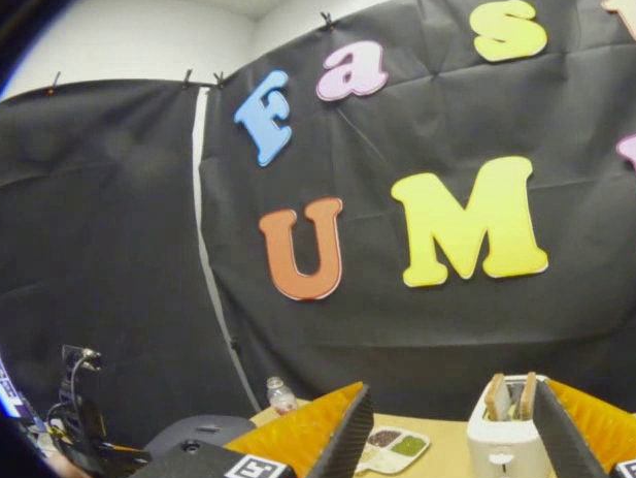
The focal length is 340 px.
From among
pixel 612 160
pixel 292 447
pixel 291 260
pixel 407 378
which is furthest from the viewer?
pixel 291 260

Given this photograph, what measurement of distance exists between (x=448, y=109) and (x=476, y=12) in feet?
1.310

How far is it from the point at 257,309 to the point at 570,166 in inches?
39.63

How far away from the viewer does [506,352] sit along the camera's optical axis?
0.618m

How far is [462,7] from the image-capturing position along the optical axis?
708mm

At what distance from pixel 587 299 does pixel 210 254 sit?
1.147 m

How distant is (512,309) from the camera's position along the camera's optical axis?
62.1 centimetres

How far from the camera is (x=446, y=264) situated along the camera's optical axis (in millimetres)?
734

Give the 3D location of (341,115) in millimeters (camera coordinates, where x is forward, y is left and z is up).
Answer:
(924, -43, 409)

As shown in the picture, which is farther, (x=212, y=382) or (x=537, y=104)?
(x=212, y=382)

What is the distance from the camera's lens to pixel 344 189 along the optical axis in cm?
90.3

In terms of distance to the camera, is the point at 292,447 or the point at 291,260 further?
the point at 291,260

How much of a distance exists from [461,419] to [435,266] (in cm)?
46.4

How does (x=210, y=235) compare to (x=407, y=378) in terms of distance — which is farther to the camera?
(x=210, y=235)

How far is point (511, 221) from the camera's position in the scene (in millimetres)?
640

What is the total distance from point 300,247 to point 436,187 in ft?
1.453

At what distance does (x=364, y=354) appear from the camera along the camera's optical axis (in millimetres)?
856

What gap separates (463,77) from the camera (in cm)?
70.8

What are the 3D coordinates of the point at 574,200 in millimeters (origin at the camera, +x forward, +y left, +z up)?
(543, -529, 105)

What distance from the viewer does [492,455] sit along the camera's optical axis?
1.095 feet

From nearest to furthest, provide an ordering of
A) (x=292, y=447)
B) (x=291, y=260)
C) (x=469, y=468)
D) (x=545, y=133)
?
(x=292, y=447), (x=469, y=468), (x=545, y=133), (x=291, y=260)

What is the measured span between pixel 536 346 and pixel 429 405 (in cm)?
34.3

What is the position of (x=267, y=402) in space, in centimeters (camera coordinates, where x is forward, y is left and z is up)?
(113.1, 24.8, -67.5)
